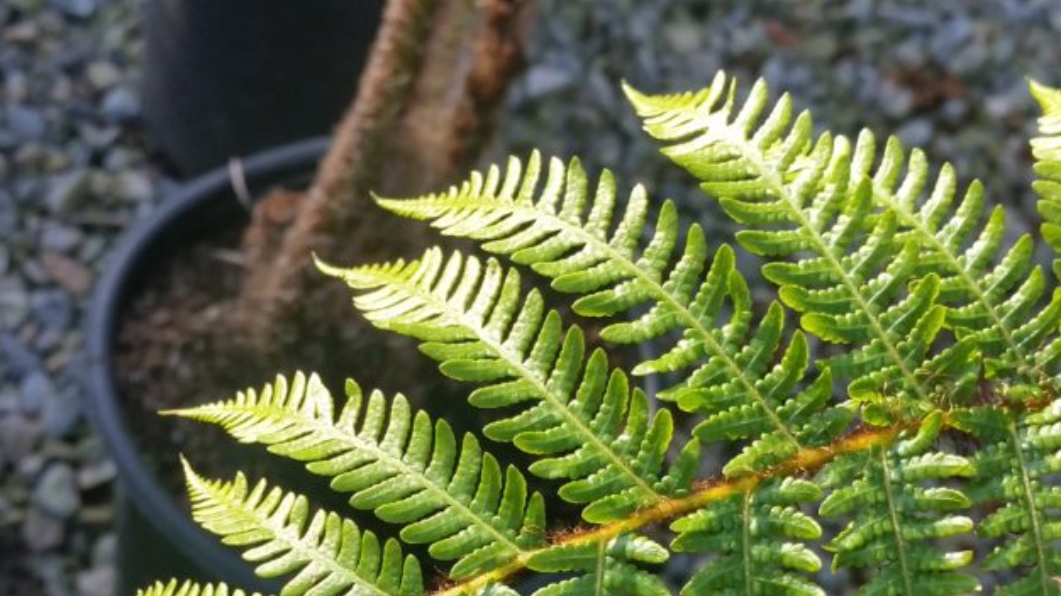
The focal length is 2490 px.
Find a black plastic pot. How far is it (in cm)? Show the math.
Location: (114, 292)
Edge pixels: (134, 590), (202, 176)
Apparent span = √((202 − 134)² + (590 − 176)²) = 420 px
Physical span ≈ 24.0 cm
Distance from the camera = focal length × physical span / apparent span = 2490 × 24.0 / 420 = 142.3 cm
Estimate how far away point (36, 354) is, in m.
1.68
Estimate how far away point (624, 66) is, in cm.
186.0
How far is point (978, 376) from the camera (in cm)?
88.8
